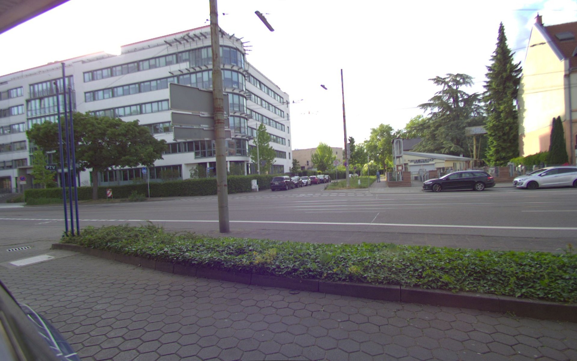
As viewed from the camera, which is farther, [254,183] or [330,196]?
[254,183]

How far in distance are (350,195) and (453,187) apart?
769 centimetres

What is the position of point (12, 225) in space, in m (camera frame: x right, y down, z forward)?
(-14.70, 2.44, 16.22)

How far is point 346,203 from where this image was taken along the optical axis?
680 inches

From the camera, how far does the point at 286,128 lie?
72.3 m

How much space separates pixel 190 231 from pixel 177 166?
3501 centimetres

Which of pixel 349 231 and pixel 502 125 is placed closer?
pixel 349 231

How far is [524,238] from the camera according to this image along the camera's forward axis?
6804mm

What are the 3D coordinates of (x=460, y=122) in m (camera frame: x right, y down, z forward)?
(41.18, -12.90, 70.10)

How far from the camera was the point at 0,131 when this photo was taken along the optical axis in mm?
55190

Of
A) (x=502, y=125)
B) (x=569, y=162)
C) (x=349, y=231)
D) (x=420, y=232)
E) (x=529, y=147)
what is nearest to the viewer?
(x=420, y=232)

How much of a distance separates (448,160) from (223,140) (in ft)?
131

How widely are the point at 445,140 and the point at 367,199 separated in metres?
59.0

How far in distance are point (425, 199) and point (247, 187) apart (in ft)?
68.0

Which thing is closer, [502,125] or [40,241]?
[40,241]

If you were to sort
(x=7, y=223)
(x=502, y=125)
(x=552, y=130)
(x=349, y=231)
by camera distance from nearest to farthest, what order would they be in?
(x=349, y=231)
(x=7, y=223)
(x=552, y=130)
(x=502, y=125)

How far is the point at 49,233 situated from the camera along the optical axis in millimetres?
12284

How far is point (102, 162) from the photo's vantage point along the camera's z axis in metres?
32.0

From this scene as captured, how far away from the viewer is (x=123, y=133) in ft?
97.5

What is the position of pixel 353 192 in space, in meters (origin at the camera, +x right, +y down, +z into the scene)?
(6.32, 1.12, 27.30)

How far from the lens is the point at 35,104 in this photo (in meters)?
51.1

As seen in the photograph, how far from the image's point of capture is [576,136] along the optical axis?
26.1m

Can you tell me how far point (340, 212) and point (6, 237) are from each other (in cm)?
1299
